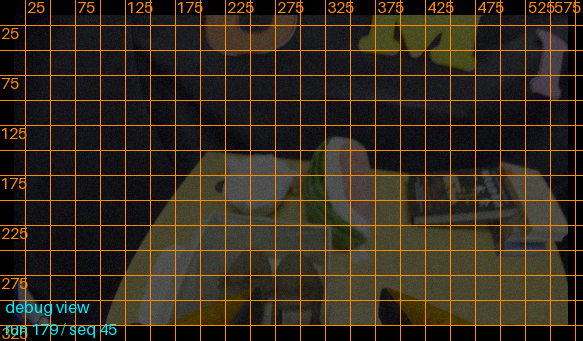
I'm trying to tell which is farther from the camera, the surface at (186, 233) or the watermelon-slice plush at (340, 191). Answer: surface at (186, 233)
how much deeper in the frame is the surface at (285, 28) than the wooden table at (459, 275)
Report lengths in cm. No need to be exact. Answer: 22
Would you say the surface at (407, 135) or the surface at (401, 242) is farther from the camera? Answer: surface at (407, 135)
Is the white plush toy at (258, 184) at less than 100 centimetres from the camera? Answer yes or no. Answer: yes
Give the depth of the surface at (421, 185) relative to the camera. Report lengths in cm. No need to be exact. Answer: 55
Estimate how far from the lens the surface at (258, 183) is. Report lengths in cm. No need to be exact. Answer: 50
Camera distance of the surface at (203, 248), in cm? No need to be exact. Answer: 32
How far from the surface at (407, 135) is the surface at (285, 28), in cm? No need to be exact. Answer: 54
